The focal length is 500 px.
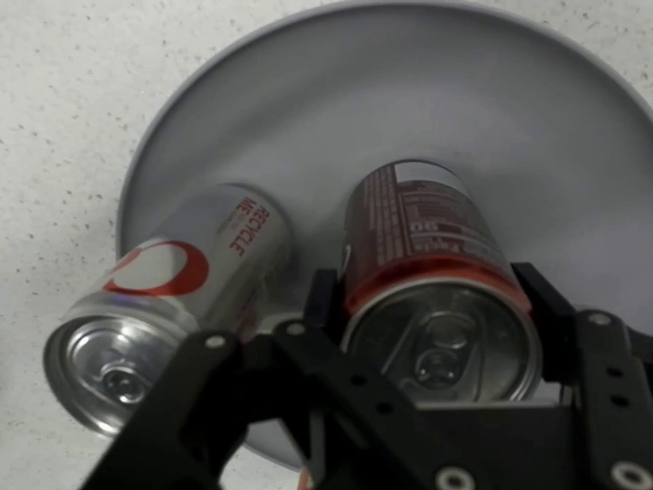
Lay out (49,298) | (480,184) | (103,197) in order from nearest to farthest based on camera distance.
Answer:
(480,184) → (103,197) → (49,298)

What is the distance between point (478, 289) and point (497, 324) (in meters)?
0.013

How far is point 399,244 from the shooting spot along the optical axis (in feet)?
0.490

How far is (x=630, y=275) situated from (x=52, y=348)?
0.232 m

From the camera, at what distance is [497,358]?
14.2 centimetres

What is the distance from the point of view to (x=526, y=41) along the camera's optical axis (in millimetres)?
179

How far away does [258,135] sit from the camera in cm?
21.7

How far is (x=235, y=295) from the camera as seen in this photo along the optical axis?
0.568ft

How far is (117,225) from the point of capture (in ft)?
0.763

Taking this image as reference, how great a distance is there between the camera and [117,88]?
22.0 centimetres

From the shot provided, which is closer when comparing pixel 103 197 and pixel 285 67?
pixel 285 67

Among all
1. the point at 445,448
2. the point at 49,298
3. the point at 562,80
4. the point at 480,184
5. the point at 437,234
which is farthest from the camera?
the point at 49,298

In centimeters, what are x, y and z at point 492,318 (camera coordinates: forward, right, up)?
(13.8, 4.6, -2.0)

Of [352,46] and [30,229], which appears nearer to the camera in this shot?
[352,46]

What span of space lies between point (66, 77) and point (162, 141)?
0.174ft

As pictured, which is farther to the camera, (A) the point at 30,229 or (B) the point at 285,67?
(A) the point at 30,229

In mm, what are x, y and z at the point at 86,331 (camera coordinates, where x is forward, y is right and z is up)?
(147, -71, -25)

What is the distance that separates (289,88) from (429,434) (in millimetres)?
162

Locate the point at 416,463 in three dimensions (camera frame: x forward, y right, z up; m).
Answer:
(0.071, 0.013, -0.031)

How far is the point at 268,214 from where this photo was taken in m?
0.218

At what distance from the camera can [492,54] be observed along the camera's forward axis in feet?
0.612

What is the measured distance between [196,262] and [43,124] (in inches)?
4.96

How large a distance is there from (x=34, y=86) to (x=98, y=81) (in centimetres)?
3.1
